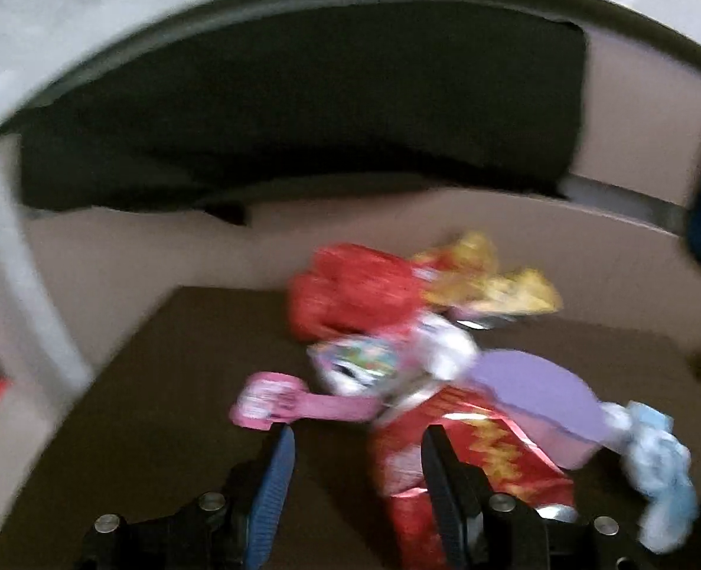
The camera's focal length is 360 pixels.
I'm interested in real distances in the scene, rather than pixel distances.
distance between the spot at (177, 360) and the spot at (484, 84)	12.8 inches
real distance the spot at (558, 243) to the spot at (235, 409)	11.8 inches
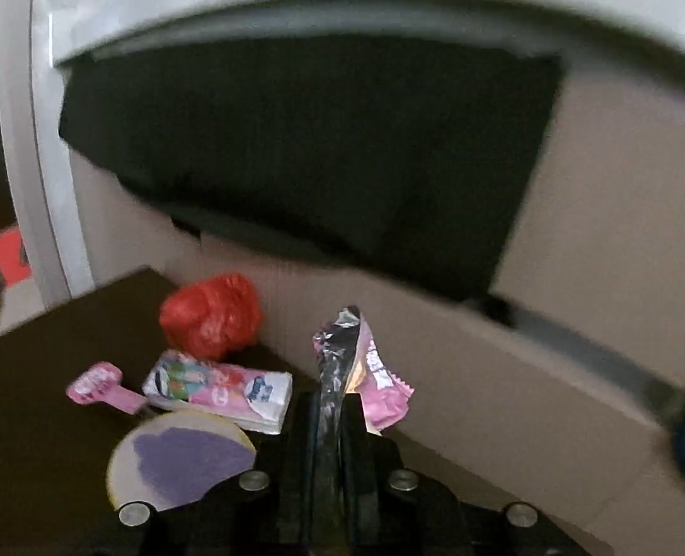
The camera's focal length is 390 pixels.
distance between the spot at (413, 77) and the spot at (457, 164)	2.1 inches
real distance the spot at (130, 174) to the spot at (164, 130)	3.7 inches
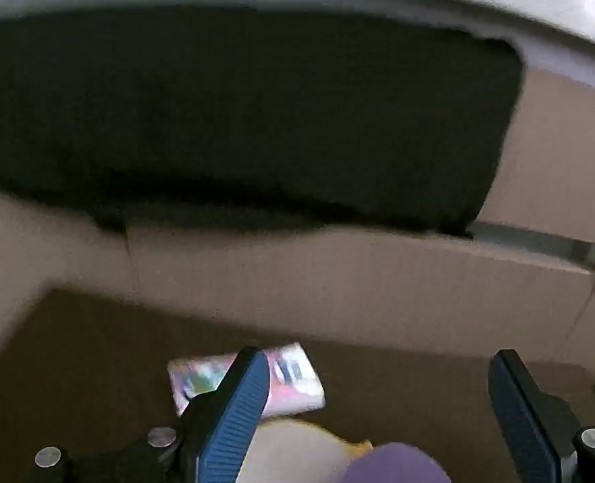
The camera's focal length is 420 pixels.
distance between the spot at (469, 429) and the spot at (549, 421)	10.5 inches
real distance the spot at (321, 269) to the spot at (515, 434)	10.5 inches
